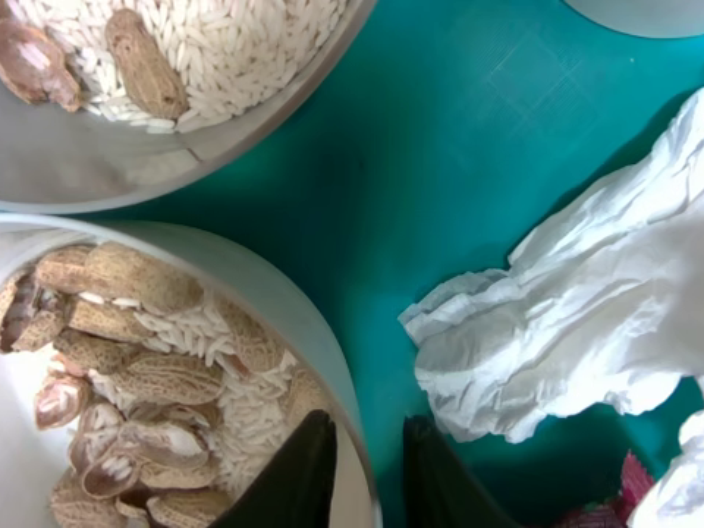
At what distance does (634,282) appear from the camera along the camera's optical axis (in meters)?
0.102

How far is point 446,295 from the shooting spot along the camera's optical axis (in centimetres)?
11.8

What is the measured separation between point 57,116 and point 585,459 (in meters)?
0.158

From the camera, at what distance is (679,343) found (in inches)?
3.87

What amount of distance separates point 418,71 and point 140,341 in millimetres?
94

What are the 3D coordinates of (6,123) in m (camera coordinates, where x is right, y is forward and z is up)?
(-0.069, 0.097, 0.028)

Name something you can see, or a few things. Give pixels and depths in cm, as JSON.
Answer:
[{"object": "crumpled napkin", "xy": [662, 294], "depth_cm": 10.1}]

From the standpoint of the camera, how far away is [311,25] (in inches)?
3.88

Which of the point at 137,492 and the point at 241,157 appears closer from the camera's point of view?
the point at 241,157

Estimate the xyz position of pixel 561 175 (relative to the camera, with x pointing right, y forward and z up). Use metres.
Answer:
(0.049, 0.109, 0.021)

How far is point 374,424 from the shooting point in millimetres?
133

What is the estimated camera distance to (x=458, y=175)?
0.368 ft

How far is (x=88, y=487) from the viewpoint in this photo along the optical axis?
134 millimetres

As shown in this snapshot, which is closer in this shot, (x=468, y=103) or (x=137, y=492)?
(x=468, y=103)

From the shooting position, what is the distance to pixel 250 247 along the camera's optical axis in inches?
4.81

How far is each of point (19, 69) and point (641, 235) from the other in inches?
5.50
